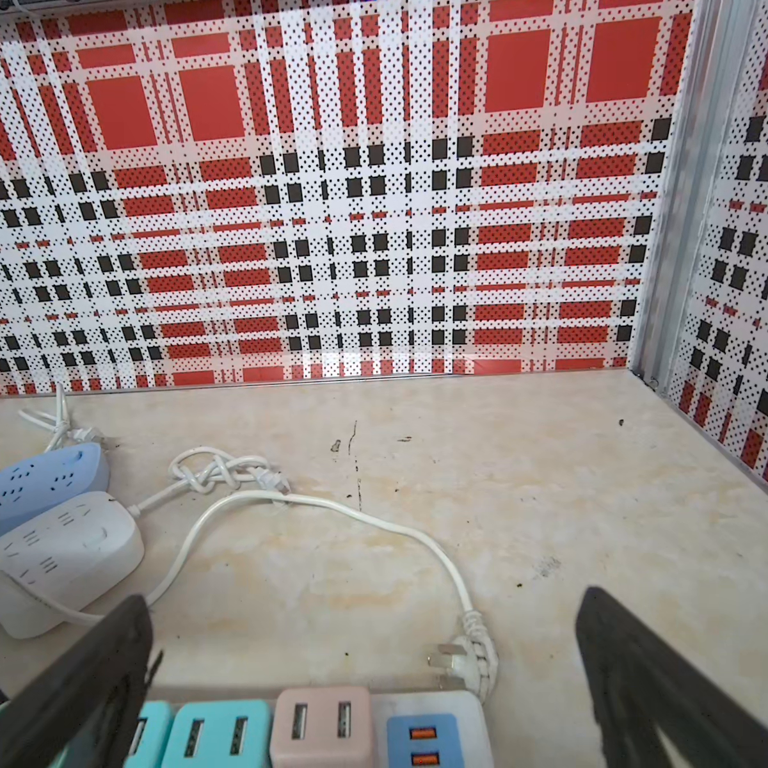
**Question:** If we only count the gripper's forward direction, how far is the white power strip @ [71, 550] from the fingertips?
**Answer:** ~6.9 inches

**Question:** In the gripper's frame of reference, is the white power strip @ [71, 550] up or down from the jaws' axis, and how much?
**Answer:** 6.8 inches down

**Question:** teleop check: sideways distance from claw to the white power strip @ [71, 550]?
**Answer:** 8.5 inches left

